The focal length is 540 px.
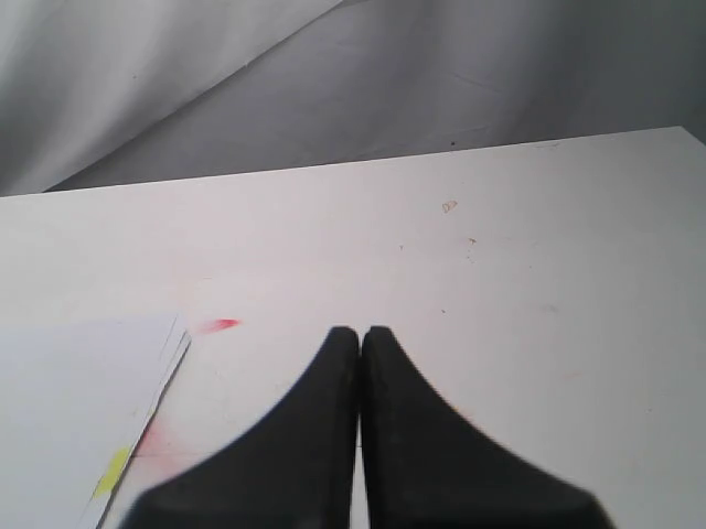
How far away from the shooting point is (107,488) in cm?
32.4

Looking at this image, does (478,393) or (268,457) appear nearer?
(268,457)

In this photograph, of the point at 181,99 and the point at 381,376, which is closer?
the point at 381,376

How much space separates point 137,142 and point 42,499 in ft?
2.405

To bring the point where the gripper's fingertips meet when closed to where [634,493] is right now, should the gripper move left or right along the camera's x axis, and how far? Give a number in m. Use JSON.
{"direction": "right", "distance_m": 0.146}

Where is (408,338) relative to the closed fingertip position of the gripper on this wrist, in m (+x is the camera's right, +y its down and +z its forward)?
(0.040, 0.036, 0.279)

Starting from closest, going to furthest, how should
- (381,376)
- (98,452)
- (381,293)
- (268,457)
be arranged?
1. (268,457)
2. (381,376)
3. (98,452)
4. (381,293)

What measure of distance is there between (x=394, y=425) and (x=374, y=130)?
2.940ft

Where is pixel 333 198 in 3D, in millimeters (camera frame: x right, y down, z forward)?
(-20, -49, 591)

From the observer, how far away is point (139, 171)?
0.981 m

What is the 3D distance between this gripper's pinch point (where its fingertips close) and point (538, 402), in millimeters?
255

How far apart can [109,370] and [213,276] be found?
0.123 meters

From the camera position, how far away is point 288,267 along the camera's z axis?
49.5 centimetres

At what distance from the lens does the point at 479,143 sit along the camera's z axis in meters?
0.962

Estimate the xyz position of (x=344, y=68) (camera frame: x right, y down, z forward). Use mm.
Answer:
(-12, -284, 883)

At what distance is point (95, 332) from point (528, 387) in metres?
0.339

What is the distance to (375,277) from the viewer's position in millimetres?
467

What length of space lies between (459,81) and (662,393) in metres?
0.671

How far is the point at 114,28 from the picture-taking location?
0.843m

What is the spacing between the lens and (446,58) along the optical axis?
2.886 feet

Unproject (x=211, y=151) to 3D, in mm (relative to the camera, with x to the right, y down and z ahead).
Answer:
(-248, -162, 958)

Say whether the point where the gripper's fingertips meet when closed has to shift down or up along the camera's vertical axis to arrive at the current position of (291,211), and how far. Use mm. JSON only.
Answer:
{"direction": "up", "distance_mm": 69}

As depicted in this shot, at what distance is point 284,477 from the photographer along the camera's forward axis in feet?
0.199

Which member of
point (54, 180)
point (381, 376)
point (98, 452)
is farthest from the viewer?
point (54, 180)

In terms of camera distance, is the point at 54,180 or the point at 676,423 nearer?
the point at 676,423

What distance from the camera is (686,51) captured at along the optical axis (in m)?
0.849

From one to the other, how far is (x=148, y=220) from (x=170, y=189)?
0.072 metres
